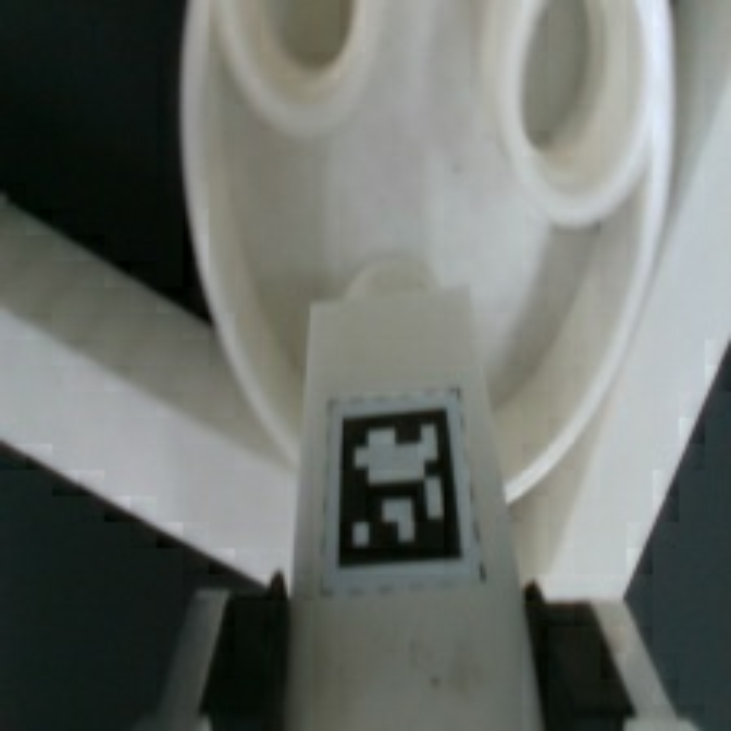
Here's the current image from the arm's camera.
Find the distance between the spot at pixel column 8, row 373 and the camera. Reply in plain English.
119 millimetres, roughly.

Give me the range from the camera to the spot at pixel column 73, row 510. Reply in plain English.
I'd say 161 millimetres.

What's the camera depth reading for the spot at pixel column 706, row 50? Reply in plain English.
It's roughly 119 millimetres from the lens.

how far is the spot at pixel column 706, row 50 from the spot at pixel column 491, row 141 in real life
Reply in plain English.
Around 49 millimetres, point to point.

